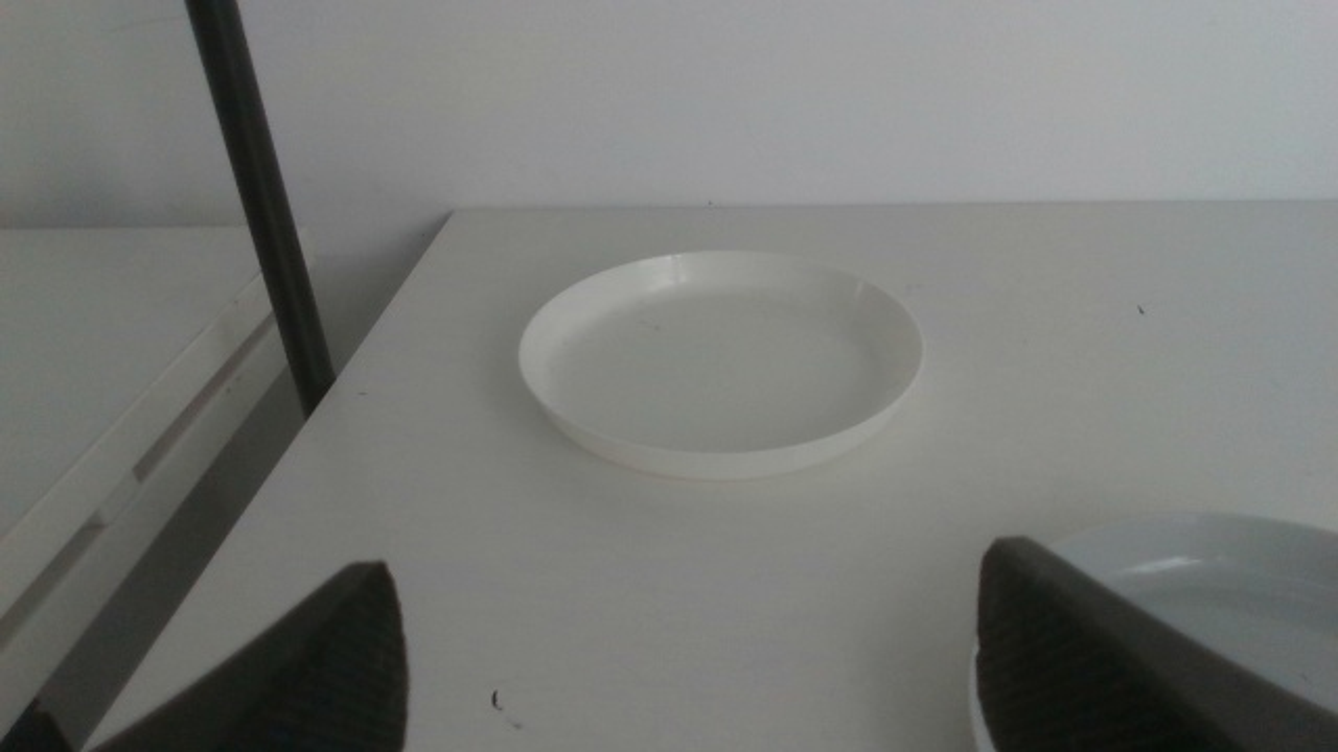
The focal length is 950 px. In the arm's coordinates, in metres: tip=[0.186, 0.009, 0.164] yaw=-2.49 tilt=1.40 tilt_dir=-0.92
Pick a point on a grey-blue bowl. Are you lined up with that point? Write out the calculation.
Grey-blue bowl: pixel (1234, 596)
Where the gripper would land, going straight down: below the image
Gap right in the image ≈ 0.190 m
Gap up in the image ≈ 0.152 m
Image right, in the arm's axes = (cos(yaw), sin(yaw)) = (cos(-2.49), sin(-2.49)) = (-0.795, -0.606)
Image up, in the arm's axes = (-sin(yaw), cos(yaw)) = (0.606, -0.795)
Move = gap right × image right + gap up × image up = 0.190 × (-0.795, -0.606) + 0.152 × (0.606, -0.795) = (-0.059, -0.236) m
Target = tip + move = (0.186, 0.009) + (-0.059, -0.236) = (0.127, -0.227) m
Length of the move = √((-0.059)² + (-0.236)²) = 0.243 m
Lined up (within 0.02 m)? 0.243 ≥ 0.02, so no
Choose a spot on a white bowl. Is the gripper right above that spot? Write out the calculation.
White bowl: pixel (722, 360)
Where the gripper would land, going straight down: below the image
Gap right in the image ≈ 0.025 m
Gap up in the image ≈ 0.326 m
Image right, in the arm's axes = (cos(yaw), sin(yaw)) = (cos(-2.49), sin(-2.49)) = (-0.795, -0.606)
Image up, in the arm's axes = (-sin(yaw), cos(yaw)) = (0.606, -0.795)
Move = gap right × image right + gap up × image up = 0.025 × (-0.795, -0.606) + 0.326 × (0.606, -0.795) = (0.178, -0.274) m
Target = tip + move = (0.186, 0.009) + (0.178, -0.274) = (0.364, -0.265) m
Length of the move = √(0.178² + (-0.274)²) = 0.327 m
Lined up (within 0.02 m)? 0.327 ≥ 0.02, so no
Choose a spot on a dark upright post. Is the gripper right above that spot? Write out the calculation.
Dark upright post: pixel (264, 199)
Where the gripper would land, going straight down: below the image
Gap right in the image ≈ -0.183 m
Gap up in the image ≈ 0.322 m
Image right, in the arm's axes = (cos(yaw), sin(yaw)) = (cos(-2.49), sin(-2.49)) = (-0.795, -0.606)
Image up, in the arm's axes = (-sin(yaw), cos(yaw)) = (0.606, -0.795)
Move = gap right × image right + gap up × image up = -0.183 × (-0.795, -0.606) + 0.322 × (0.606, -0.795) = (0.341, -0.145) m
Target = tip + move = (0.186, 0.009) + (0.341, -0.145) = (0.527, -0.136) m
Length of the move = √(0.341² + (-0.145)²) = 0.371 m
Lined up (within 0.02 m)? 0.371 ≥ 0.02, so no
